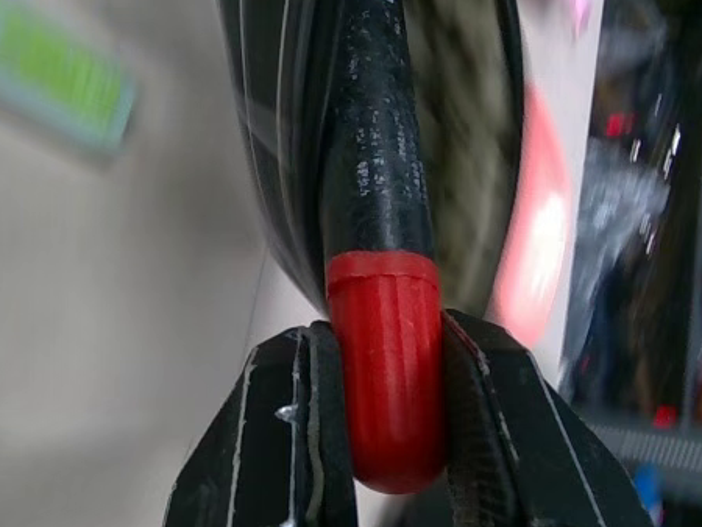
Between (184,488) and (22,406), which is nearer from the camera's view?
(184,488)

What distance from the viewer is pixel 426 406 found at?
85 mm

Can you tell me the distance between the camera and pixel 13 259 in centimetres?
16.1

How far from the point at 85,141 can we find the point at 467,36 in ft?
0.363

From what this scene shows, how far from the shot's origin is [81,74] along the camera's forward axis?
175 mm

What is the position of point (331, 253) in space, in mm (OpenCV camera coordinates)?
(-3, -2, 95)

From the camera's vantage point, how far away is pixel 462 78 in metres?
0.137

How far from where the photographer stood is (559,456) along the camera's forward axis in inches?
2.54

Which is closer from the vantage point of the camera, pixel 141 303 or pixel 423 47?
pixel 423 47

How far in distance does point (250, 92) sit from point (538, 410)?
7.5cm

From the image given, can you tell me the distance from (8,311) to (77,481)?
0.054 meters

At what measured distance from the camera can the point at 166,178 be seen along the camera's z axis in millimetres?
202

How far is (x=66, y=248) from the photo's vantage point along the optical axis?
0.173 m

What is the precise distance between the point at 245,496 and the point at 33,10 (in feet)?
0.520

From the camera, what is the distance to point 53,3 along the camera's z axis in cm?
16.9

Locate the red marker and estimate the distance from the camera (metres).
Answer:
[386,351], 0.085 metres

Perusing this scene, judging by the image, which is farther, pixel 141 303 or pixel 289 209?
pixel 141 303

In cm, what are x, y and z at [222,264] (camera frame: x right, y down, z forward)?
(-4.7, 0.0, 22.2)
